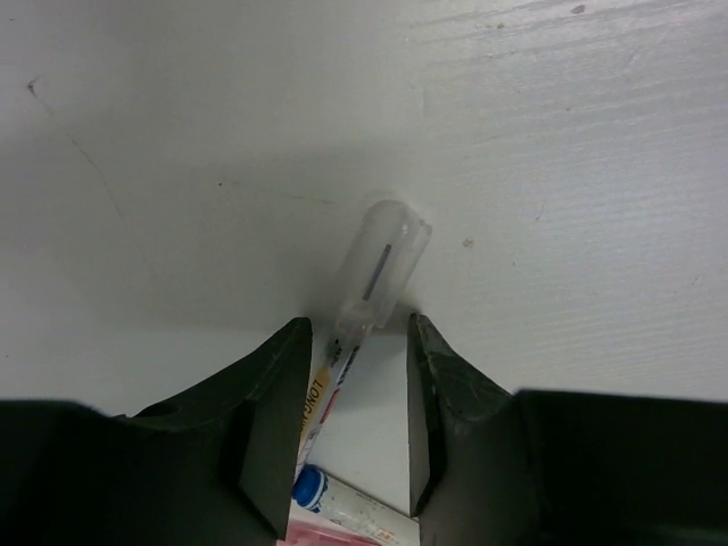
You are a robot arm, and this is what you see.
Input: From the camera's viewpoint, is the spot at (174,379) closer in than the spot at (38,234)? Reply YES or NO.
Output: NO
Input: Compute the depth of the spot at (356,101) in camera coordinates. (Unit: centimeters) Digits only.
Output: 11.4
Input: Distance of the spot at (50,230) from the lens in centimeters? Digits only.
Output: 13.4
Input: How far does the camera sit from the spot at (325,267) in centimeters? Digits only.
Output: 13.9
